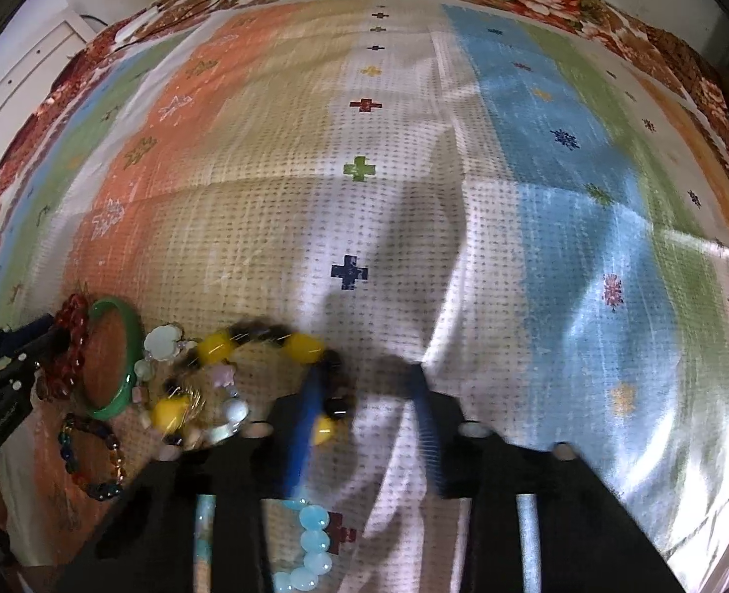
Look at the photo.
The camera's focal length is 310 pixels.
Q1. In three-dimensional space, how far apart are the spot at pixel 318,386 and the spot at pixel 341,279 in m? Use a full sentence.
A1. The straight-line distance between the spot at pixel 318,386 and the spot at pixel 341,279 is 0.046 m.

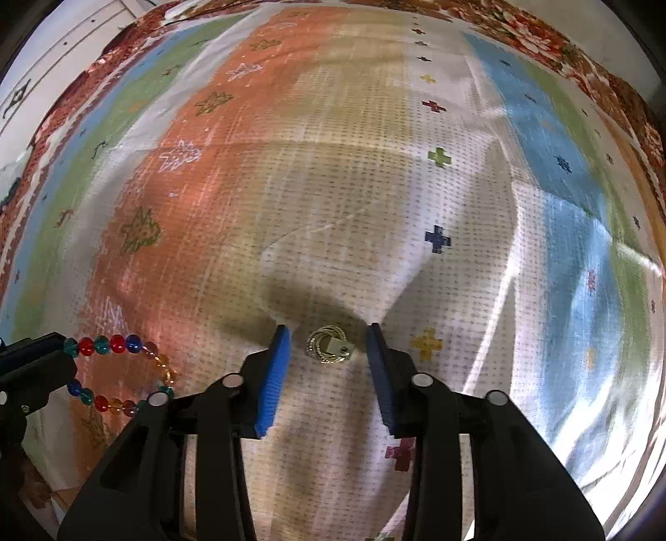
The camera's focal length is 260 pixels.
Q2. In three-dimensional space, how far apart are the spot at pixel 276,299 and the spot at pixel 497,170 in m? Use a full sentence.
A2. The straight-line distance between the spot at pixel 276,299 and the spot at pixel 497,170 is 0.163 m.

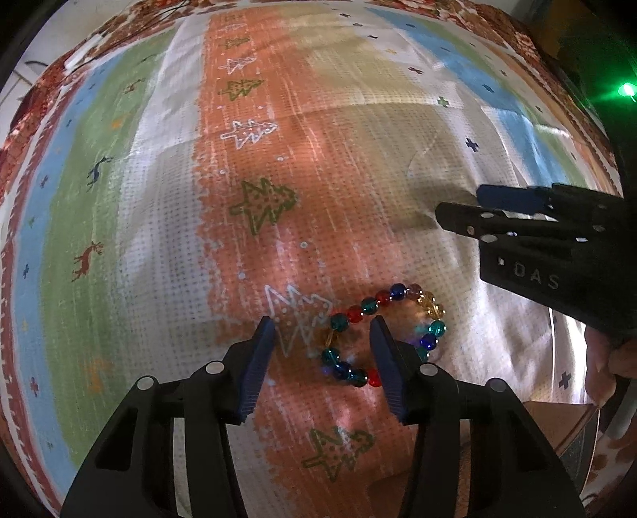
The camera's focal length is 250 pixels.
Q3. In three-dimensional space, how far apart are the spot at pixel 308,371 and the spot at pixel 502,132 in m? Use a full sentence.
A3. The straight-line distance between the spot at pixel 308,371 and the spot at pixel 502,132 is 0.294 m.

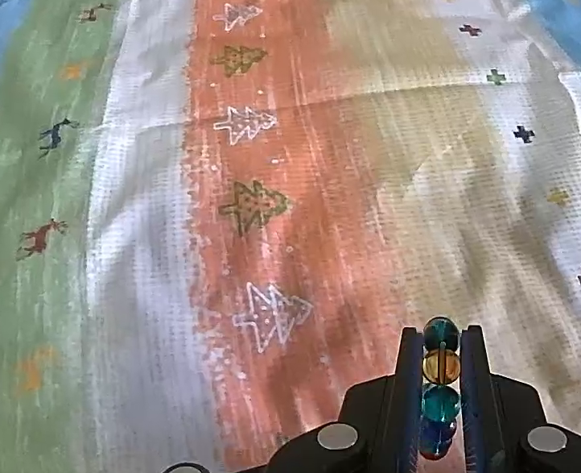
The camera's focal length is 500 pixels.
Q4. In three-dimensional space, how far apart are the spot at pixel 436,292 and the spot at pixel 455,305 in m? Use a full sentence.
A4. The straight-line distance between the spot at pixel 436,292 and the spot at pixel 455,305 is 0.012 m.

